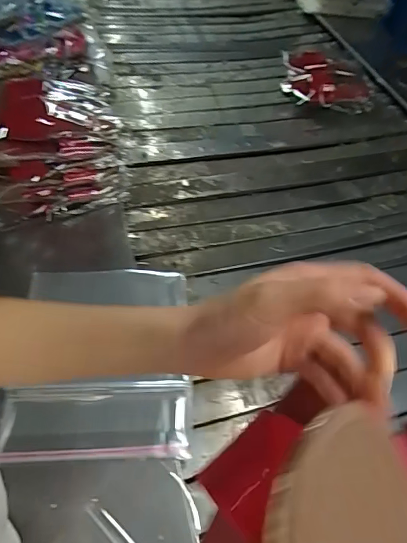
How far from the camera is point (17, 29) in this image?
2.978ft

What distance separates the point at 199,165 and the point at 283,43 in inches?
29.58

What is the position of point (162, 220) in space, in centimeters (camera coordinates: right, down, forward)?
(-8.8, -10.9, 86.0)

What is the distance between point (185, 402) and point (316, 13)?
148.4 cm

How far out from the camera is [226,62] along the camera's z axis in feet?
4.309

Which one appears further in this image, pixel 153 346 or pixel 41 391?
pixel 41 391

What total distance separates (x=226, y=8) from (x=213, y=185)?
1.004 meters

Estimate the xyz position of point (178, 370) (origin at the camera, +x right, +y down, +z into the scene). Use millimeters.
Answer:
(-16, 64, 261)

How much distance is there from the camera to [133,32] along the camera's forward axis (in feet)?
4.538

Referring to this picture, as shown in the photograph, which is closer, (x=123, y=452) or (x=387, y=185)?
(x=123, y=452)

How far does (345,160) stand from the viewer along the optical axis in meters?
1.029

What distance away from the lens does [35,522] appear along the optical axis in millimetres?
502

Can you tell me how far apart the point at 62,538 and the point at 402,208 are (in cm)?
90.1

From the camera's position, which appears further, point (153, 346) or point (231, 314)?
point (153, 346)

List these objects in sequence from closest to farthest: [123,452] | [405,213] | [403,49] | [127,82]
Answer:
[123,452]
[405,213]
[127,82]
[403,49]

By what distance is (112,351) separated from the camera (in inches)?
10.39

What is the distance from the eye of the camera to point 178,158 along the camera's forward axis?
972 mm

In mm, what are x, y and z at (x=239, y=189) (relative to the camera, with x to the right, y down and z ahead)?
(82, -185, 920)

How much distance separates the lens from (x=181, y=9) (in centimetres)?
154.8

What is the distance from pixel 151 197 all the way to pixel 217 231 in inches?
6.46

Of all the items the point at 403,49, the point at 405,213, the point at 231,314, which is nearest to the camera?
the point at 231,314

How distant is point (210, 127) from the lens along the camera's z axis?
1.071m

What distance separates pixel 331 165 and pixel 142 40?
82.2 cm
